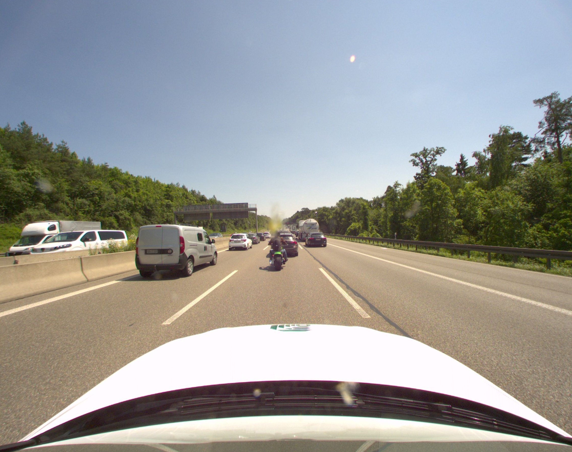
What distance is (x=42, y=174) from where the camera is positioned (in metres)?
35.8

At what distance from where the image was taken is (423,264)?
35.4 ft

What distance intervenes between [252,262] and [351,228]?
57.0 meters

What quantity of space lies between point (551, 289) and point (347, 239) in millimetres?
32988

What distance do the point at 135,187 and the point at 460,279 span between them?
2740 inches

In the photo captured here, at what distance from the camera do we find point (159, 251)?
839cm

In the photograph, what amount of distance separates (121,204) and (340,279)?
57.3 meters

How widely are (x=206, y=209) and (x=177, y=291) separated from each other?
60989 millimetres

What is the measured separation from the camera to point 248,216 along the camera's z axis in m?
65.2

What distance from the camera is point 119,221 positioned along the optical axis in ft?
171

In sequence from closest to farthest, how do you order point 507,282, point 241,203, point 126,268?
1. point 507,282
2. point 126,268
3. point 241,203

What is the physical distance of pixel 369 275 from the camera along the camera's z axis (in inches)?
332

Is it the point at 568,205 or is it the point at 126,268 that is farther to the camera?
the point at 568,205

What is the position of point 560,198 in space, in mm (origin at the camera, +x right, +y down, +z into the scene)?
(21720, -2107, 19384)

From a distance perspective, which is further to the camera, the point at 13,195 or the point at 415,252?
the point at 13,195

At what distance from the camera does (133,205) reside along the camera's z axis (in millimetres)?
57295

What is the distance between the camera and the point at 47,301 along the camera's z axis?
5.78 meters

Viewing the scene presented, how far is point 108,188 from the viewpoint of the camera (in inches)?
2103

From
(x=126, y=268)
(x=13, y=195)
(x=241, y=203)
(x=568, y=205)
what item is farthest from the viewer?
(x=241, y=203)

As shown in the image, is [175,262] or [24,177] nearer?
[175,262]

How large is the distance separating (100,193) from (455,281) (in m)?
57.8

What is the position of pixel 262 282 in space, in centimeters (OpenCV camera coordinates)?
(-70, 171, 745)

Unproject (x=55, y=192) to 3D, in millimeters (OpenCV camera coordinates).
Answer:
(-37787, -5415, 40762)
